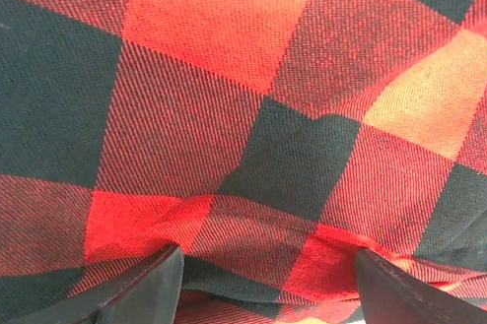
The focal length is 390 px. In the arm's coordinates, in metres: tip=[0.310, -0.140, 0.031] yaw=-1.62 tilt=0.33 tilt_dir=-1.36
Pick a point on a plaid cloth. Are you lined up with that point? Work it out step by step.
Plaid cloth: at (273, 121)
Going straight down, the gripper lands at: (267, 255)
Error right in the image ≈ 0.003 m
Error up in the image ≈ 0.056 m
Image right, in the arm's axes = (cos(yaw), sin(yaw)) = (cos(-1.62), sin(-1.62)) = (-0.049, -0.999)
Image up, in the arm's axes = (-sin(yaw), cos(yaw)) = (0.999, -0.049)
Move = error right * image right + error up * image up = 0.003 * (-0.049, -0.999) + 0.056 * (0.999, -0.049) = (0.056, -0.006) m
Target = tip + move = (0.310, -0.140) + (0.056, -0.006) = (0.366, -0.146) m
Distance to move = sqrt(0.056^2 + (-0.006)^2) = 0.056 m
Lined up (within 0.02 m)? 0.056 >= 0.02, so no
